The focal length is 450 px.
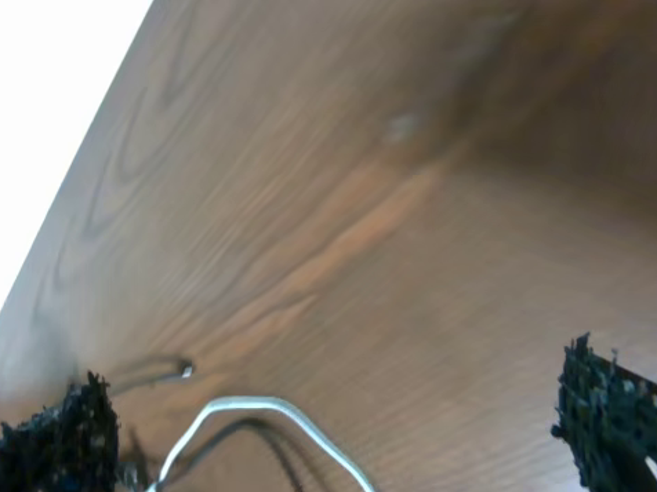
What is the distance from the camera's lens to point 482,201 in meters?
0.216

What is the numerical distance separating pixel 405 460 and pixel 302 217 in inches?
6.03

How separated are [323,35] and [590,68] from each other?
15.8 centimetres

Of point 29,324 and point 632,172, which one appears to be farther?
point 29,324

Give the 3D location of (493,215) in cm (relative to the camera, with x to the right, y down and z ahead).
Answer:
(7.8, -1.4, 21.2)

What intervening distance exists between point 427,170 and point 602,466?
178 mm

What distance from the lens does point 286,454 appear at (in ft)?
0.958

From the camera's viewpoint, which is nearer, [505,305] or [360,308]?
[505,305]

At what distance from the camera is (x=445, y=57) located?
23.0cm

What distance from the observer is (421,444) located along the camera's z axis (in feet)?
0.761

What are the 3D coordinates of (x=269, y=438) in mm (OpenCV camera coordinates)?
(-40, 131, 302)

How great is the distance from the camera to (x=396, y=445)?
241 mm

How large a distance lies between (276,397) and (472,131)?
20.5 cm

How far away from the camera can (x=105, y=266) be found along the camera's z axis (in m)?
0.462

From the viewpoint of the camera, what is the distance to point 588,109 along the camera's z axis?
18.9 cm

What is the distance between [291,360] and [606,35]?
0.781 ft

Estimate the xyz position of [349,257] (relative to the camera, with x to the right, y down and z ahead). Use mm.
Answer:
(12, 6, 264)

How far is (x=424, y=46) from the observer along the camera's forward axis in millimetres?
238

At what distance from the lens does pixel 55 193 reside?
57.9 centimetres

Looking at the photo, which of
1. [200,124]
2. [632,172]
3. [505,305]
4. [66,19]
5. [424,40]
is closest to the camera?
[632,172]

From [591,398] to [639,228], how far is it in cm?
12.3

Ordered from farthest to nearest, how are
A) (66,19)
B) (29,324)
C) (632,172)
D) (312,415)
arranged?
(29,324), (66,19), (312,415), (632,172)
